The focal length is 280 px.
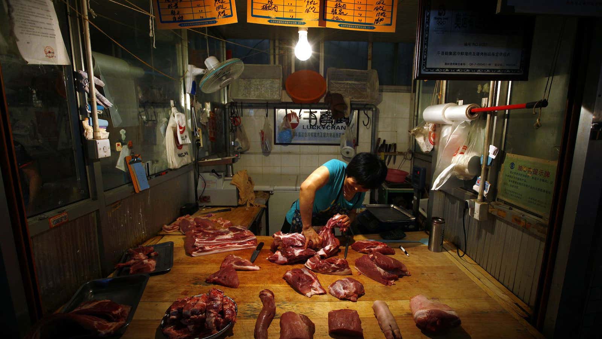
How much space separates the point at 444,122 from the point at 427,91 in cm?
251

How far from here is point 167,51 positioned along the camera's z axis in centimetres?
339

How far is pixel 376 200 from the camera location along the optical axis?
17.8 feet

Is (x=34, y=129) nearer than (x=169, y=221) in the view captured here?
Yes

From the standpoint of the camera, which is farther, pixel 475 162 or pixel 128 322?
pixel 475 162

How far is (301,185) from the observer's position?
2.69 metres

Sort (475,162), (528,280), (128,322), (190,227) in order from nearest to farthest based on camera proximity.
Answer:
(128,322), (528,280), (475,162), (190,227)

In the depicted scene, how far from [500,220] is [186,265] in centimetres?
260

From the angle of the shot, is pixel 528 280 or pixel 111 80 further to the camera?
pixel 111 80

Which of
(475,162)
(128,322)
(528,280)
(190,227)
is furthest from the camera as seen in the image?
(190,227)

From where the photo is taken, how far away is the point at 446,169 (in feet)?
8.12

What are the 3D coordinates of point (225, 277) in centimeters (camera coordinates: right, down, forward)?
(-58, 82, 213)

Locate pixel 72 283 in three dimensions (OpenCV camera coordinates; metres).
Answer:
(-1.64, 0.81, 1.99)

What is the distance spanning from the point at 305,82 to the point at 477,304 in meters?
4.12

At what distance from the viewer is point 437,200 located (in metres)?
2.99

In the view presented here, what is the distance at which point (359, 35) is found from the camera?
198 inches

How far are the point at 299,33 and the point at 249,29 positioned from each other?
2.12 metres

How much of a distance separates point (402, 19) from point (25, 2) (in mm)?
4264

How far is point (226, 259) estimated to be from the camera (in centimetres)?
239

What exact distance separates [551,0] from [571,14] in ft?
0.39

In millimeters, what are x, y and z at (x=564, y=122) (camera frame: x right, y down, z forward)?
(1505, -267, 1583)

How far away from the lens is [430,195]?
3.07m

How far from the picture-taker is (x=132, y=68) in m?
2.69
